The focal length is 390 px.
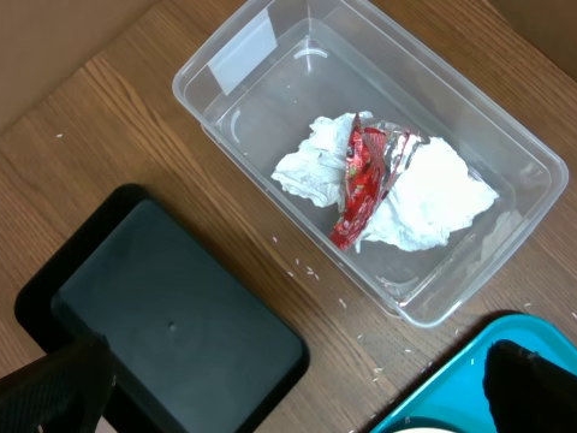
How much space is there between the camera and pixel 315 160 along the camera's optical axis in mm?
426

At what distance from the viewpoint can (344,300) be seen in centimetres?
41.4

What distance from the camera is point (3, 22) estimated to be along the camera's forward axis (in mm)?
395

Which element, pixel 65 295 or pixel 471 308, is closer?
pixel 471 308

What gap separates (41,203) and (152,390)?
9.94 inches

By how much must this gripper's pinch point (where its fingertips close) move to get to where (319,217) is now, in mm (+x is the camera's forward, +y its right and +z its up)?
(330, 31, 33)

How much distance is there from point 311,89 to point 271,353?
11.72 inches

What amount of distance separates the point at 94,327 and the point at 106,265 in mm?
69

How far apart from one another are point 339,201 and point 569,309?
262mm

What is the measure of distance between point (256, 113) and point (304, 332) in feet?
0.826

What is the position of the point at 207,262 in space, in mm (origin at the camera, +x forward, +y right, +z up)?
(432, -89, -51)

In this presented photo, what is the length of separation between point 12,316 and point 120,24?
14.45 inches

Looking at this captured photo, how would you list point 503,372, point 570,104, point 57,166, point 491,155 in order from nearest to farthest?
point 503,372 → point 491,155 → point 570,104 → point 57,166

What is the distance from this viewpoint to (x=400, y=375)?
39.6 cm

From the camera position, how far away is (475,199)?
0.400 meters

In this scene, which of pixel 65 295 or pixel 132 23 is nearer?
pixel 65 295

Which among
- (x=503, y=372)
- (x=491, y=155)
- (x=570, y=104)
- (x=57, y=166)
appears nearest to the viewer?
(x=503, y=372)

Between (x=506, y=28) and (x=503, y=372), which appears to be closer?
(x=503, y=372)

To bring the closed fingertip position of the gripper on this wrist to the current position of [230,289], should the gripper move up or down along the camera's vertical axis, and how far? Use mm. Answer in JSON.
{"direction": "down", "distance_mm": 45}

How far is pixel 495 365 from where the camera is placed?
0.090 metres

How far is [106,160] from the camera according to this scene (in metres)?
0.468

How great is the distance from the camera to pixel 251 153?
44.9cm

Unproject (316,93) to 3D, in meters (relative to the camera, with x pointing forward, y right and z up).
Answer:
(0.454, 0.033, 0.143)

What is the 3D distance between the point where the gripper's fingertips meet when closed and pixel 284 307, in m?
0.330

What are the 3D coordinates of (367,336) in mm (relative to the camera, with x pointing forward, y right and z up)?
(405, 83, -125)

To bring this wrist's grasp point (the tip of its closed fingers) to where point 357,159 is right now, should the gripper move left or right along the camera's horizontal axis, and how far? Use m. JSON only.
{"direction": "right", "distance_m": 0.067}

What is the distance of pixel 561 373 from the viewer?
7.3cm
